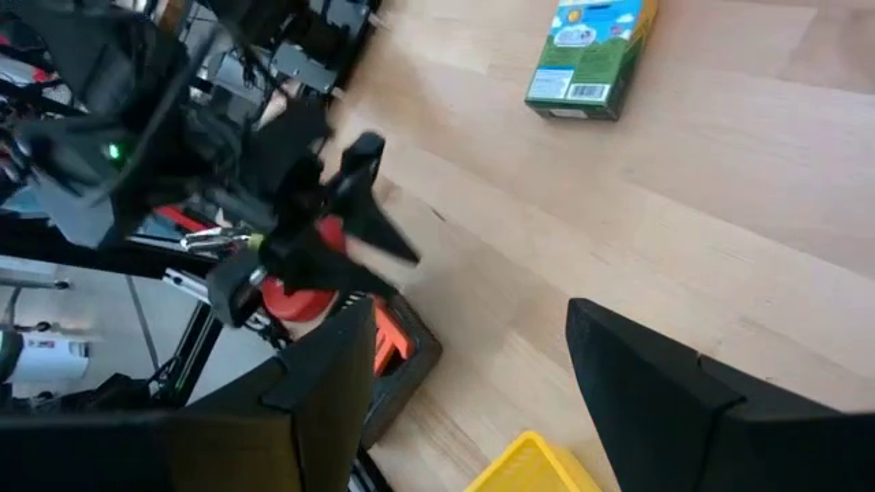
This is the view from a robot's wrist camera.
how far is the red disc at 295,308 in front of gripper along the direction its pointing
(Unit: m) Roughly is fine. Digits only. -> 0.36
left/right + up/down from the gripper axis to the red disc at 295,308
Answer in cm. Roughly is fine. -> 17 to the left, 20 down
